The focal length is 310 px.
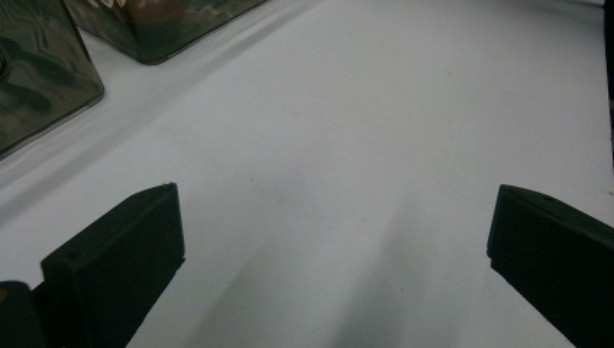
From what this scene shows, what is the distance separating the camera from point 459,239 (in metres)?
0.14

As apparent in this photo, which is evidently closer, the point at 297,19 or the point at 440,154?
the point at 440,154

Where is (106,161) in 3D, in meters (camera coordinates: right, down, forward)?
(-0.093, -0.005, 0.145)

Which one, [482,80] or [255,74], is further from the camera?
[482,80]

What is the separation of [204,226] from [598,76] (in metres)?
0.31

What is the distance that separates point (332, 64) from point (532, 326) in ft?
0.58

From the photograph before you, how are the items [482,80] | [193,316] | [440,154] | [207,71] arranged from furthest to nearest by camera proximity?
[482,80] > [207,71] > [440,154] > [193,316]

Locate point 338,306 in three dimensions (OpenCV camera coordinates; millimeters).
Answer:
(12, 50, 117)

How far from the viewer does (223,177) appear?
147 millimetres

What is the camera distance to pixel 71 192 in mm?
134

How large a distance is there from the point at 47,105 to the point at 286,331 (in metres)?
0.15

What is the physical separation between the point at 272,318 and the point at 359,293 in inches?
1.35

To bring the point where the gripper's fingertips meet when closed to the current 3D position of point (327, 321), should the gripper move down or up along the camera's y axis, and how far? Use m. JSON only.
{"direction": "down", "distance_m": 0.047}

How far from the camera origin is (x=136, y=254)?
2.70 inches

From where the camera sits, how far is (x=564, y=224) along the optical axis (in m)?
0.06

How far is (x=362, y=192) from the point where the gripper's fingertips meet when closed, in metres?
0.04

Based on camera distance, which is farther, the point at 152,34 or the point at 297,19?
the point at 297,19

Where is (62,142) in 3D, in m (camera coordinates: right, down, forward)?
(-0.116, -0.015, 0.149)

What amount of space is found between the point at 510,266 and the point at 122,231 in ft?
0.29

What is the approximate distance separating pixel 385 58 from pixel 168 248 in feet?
0.65

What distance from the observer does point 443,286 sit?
12.7 cm

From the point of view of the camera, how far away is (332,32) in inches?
9.35

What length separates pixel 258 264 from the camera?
0.12 meters

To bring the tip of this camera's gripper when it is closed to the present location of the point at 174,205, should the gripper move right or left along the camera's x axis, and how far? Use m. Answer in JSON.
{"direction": "left", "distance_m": 0.046}

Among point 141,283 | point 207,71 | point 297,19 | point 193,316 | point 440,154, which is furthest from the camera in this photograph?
point 297,19

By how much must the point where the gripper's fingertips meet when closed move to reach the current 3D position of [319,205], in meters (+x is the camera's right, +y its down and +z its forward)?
(-0.004, 0.008, 0.031)

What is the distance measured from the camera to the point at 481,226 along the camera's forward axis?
0.480 feet
